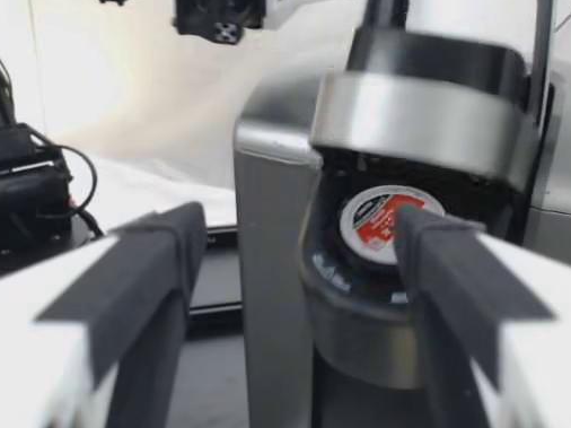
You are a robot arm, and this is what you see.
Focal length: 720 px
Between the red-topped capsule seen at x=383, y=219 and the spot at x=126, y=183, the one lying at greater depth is the spot at x=126, y=183.
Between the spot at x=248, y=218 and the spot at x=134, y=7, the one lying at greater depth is the spot at x=134, y=7.
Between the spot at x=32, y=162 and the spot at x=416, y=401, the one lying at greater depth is the spot at x=32, y=162.
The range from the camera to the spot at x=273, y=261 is 448 millimetres.
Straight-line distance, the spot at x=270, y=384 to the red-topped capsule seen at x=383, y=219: 228 millimetres.
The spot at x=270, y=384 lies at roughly 501 millimetres from the camera.
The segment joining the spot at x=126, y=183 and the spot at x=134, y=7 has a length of 248 millimetres.
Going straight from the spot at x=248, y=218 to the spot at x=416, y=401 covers 161 millimetres.
